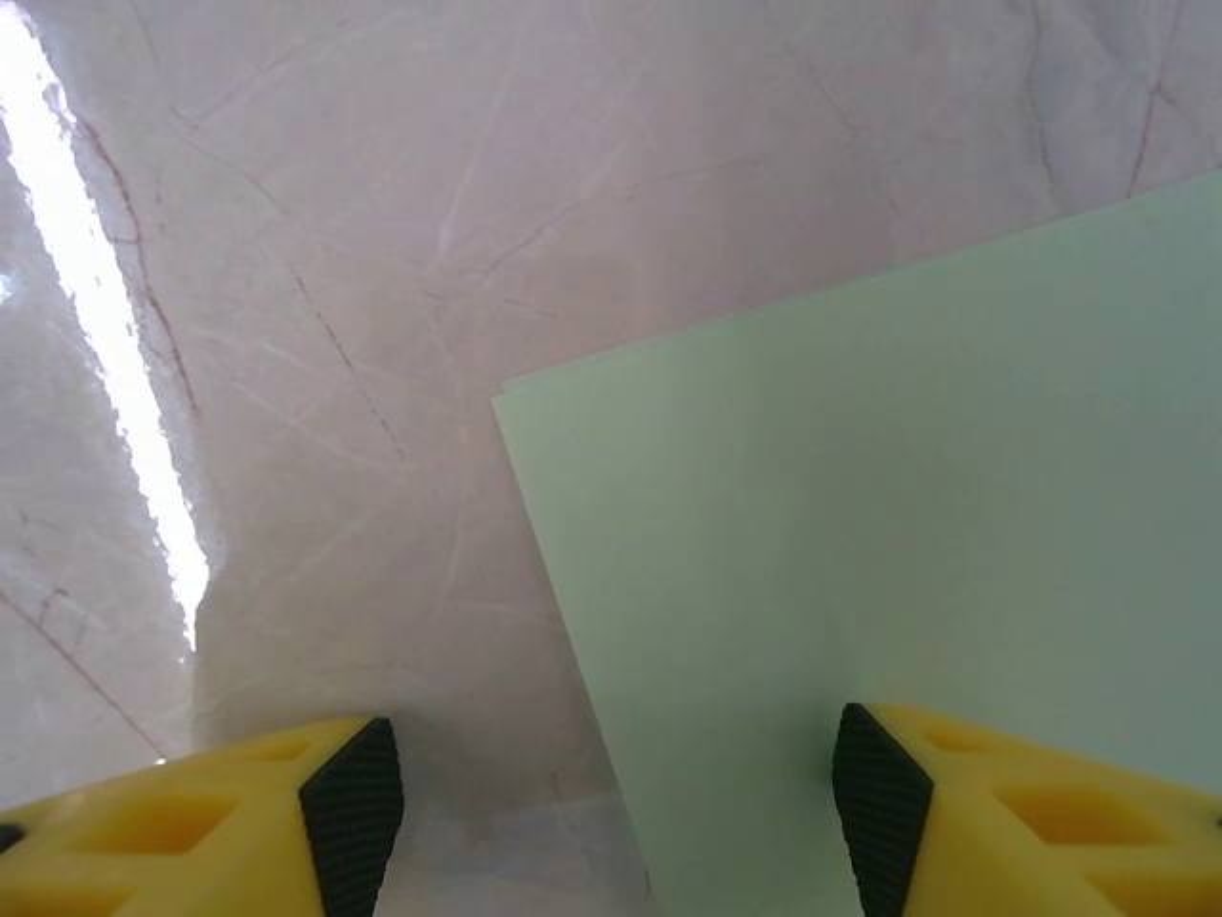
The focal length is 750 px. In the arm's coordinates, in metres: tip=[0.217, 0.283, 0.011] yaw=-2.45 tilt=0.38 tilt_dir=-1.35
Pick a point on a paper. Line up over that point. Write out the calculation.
Paper: pixel (927, 486)
Where the gripper would land: (609, 731)
Gap right in the picture ≈ 0.042 m
Gap up in the picture ≈ 0.030 m
Picture right, in the arm's axes = (cos(yaw), sin(yaw)) = (cos(-2.45), sin(-2.45)) = (-0.770, -0.638)
Picture up, in the arm's axes = (-sin(yaw), cos(yaw)) = (0.638, -0.770)
Move = gap right × picture right + gap up × picture up = 0.042 × (-0.770, -0.638) + 0.030 × (0.638, -0.770) = (-0.013, -0.050) m
New position = tip + move = (0.217, 0.283) + (-0.013, -0.050) = (0.204, 0.233) m
Distance to move = √((-0.013)² + (-0.050)²) = 0.052 m
Already lined up (within 0.02 m)? 0.052 ≥ 0.02, so no
